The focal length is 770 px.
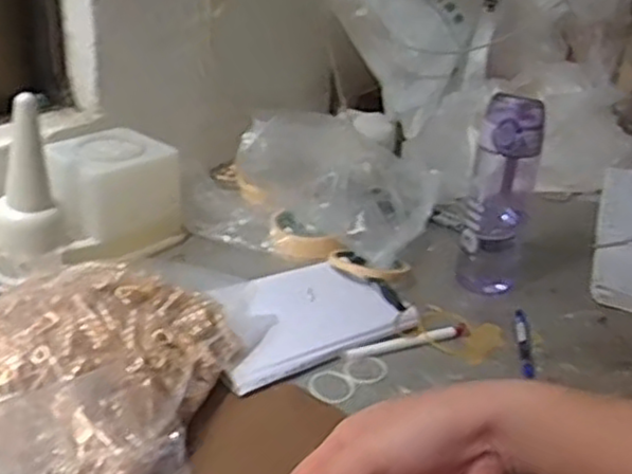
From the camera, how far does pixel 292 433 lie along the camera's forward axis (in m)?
0.612

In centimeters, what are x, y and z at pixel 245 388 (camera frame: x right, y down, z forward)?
(-6.1, 13.2, 67.2)

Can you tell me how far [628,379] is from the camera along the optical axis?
28.62 inches

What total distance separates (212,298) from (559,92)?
0.793 meters

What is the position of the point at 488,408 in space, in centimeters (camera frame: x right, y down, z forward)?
(8.9, 8.9, 39.0)

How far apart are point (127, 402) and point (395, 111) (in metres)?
0.712

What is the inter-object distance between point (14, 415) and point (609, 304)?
24.24 inches

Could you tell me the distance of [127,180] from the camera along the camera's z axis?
2.666ft

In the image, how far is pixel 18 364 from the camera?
566mm

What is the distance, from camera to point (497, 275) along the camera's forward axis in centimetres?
89.3

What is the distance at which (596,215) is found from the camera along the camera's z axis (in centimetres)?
102.0

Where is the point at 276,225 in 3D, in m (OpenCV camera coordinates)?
(-0.046, -0.013, 0.921)

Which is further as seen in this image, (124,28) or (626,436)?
(124,28)

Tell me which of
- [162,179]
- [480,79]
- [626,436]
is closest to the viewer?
[626,436]

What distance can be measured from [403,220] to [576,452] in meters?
0.554

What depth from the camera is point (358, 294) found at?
31.65 inches

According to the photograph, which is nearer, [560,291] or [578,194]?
[560,291]

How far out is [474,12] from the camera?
1.185m

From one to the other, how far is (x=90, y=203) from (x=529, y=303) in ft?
1.576

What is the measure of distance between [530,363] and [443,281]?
17.4cm

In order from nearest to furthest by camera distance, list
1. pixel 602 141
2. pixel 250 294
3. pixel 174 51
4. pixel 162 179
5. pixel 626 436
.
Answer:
pixel 626 436
pixel 250 294
pixel 162 179
pixel 174 51
pixel 602 141

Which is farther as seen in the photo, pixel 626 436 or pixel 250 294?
pixel 250 294

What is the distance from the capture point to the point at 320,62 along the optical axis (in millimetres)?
1196
